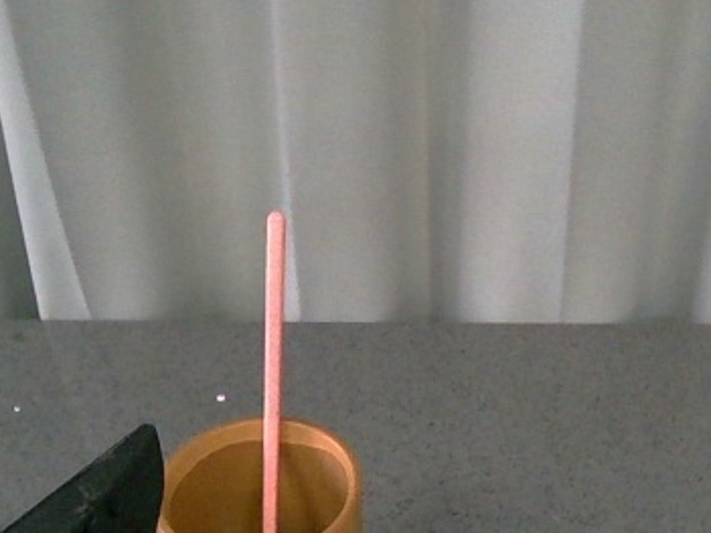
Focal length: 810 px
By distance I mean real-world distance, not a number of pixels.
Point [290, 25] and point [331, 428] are 10.6 in apart.
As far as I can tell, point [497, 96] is 22.3 in from the camera.
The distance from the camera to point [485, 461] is 20.2 in.
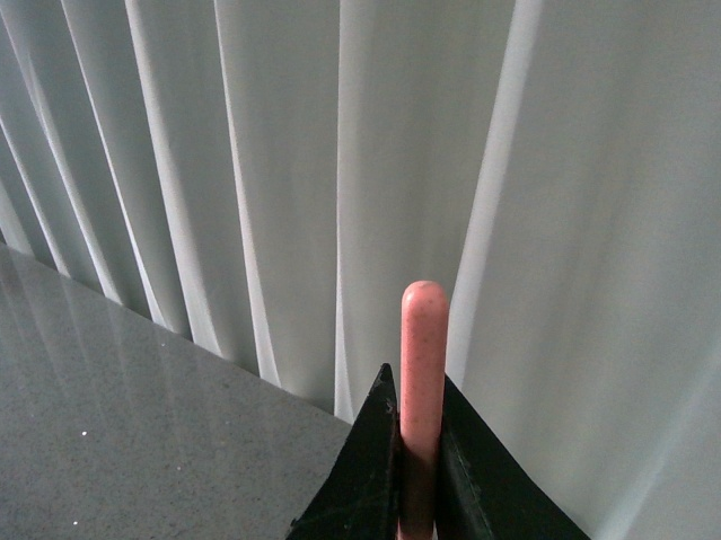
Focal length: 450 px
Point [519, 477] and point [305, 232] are 18.1 in apart.
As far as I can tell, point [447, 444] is 2.9 in from the camera.
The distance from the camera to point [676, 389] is 13.6 in.
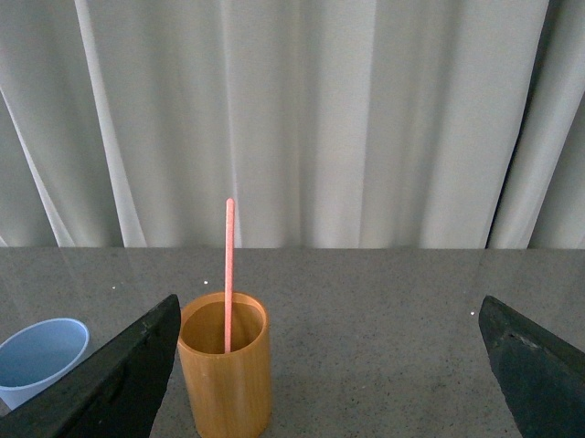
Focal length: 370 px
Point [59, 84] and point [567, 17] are 28.4 in apart.
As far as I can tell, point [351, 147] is 22.1 in from the camera.
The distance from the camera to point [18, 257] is 25.3 in.
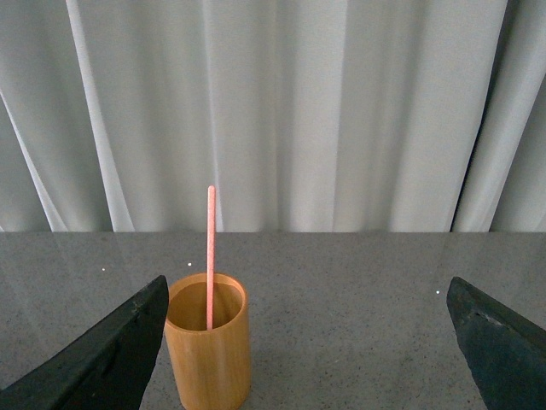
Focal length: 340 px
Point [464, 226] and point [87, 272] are 27.4 in apart.
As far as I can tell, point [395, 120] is 22.5 in from the camera.
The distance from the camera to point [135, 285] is 20.9 in.
